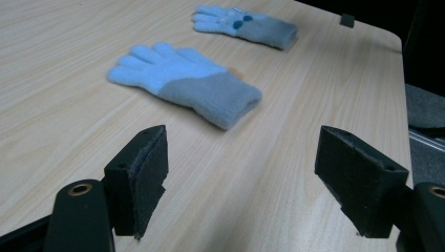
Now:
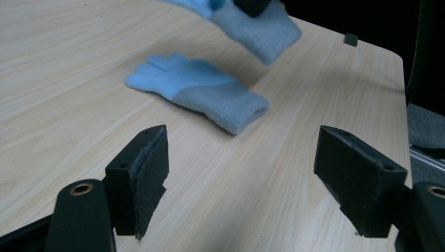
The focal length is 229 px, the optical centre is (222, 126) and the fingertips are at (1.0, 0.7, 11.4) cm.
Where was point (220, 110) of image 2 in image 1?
[210, 104]
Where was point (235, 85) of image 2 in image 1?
[225, 75]
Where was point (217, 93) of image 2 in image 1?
[206, 85]
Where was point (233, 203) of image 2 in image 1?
[226, 203]
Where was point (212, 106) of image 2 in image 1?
[201, 100]
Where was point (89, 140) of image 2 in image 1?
[69, 143]
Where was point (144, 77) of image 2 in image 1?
[127, 70]
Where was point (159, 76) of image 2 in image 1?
[143, 68]
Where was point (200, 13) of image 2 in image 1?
out of view
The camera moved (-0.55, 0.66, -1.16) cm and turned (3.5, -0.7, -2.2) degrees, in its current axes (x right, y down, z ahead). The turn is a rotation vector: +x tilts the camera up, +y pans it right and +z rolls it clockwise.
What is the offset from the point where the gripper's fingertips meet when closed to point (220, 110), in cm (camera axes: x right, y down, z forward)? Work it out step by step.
Same point in image 1: (210, 104)
Lens distortion: small
With the camera's turn undone = (210, 104) rotated by (-3.5, 0.7, 2.2) degrees = (213, 118)
Shift in y = 118 - 110 = 8 px, too small to triangulate
Depth ≈ 18.6 cm
Right of the camera = (x - centre x) · depth / focal length = (220 - 222) · 18.6 / 229 = -0.2 cm
Down from the camera = (y - centre y) · depth / focal length = (110 - 126) · 18.6 / 229 = -1.3 cm
Offset = (right, down, depth) - fingertips = (-0.2, -1.3, 18.6) - (1.0, 0.7, 11.4) = (-1.2, -2.0, 7.2) cm
If I closed now, would that point be between the fingertips? no
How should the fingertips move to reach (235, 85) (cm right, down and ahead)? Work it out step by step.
Same point in image 1: (225, 75)
Lens distortion: small
With the camera's turn undone = (225, 75) rotated by (-3.5, 0.7, 2.2) degrees = (229, 90)
Shift in x = 229 - 235 = -6 px, too small to triangulate
Depth ≈ 22.1 cm
Right of the camera = (x - centre x) · depth / focal length = (235 - 222) · 22.1 / 229 = 1.3 cm
Down from the camera = (y - centre y) · depth / focal length = (85 - 126) · 22.1 / 229 = -4.0 cm
Offset = (right, down, depth) - fingertips = (1.3, -4.0, 22.1) - (1.0, 0.7, 11.4) = (0.3, -4.7, 10.7) cm
If I closed now, would that point be between the fingertips? no
